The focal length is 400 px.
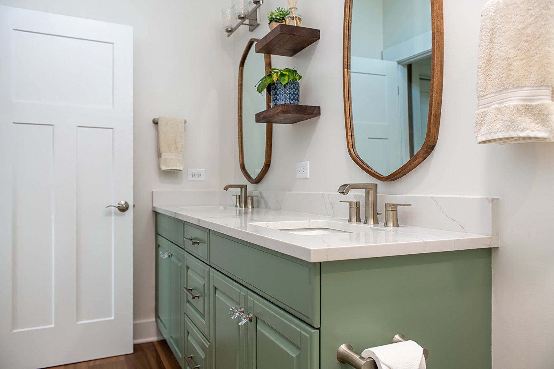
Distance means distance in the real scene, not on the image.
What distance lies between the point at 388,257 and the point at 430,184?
436 millimetres

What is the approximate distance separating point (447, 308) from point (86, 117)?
2.16 m

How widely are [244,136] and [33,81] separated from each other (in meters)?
1.27

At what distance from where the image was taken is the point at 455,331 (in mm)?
1042

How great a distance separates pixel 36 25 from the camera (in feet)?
7.35

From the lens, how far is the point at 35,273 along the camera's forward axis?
88.3 inches

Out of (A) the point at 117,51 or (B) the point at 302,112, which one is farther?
(A) the point at 117,51

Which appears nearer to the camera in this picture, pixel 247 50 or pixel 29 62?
pixel 29 62

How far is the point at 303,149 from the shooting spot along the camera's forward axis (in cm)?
204

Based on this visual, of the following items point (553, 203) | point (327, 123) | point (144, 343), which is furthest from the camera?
point (144, 343)

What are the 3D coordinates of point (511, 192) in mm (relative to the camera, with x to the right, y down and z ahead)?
(607, 20, 1036)

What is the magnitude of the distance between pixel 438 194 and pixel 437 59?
415 millimetres

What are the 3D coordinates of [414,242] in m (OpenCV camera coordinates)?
(0.33, 0.14, 0.96)

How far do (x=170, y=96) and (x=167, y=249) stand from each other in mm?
1095

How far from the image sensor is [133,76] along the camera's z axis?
2676 mm

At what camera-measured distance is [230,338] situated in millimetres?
1348

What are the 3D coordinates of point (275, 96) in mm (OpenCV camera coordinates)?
(-8, -412, 1872)

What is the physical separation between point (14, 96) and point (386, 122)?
2012 mm

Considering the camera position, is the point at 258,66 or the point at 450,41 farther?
the point at 258,66

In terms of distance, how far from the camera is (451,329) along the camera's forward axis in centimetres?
104

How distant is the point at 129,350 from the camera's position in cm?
243

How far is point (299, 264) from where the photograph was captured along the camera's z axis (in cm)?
92

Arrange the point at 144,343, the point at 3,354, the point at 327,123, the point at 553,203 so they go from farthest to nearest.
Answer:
the point at 144,343 > the point at 3,354 > the point at 327,123 > the point at 553,203
